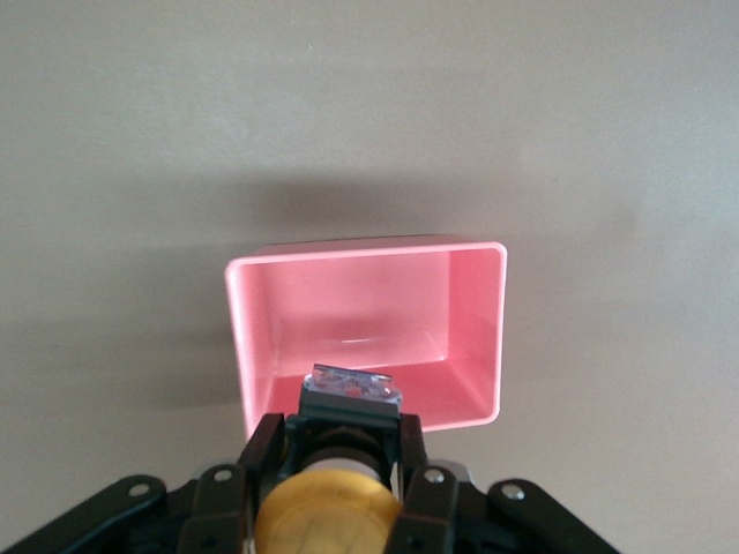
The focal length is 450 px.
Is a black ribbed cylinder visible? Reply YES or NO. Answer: NO
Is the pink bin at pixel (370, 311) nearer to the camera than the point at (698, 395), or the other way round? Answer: The pink bin at pixel (370, 311)
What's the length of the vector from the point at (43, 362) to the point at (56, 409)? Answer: 33 millimetres
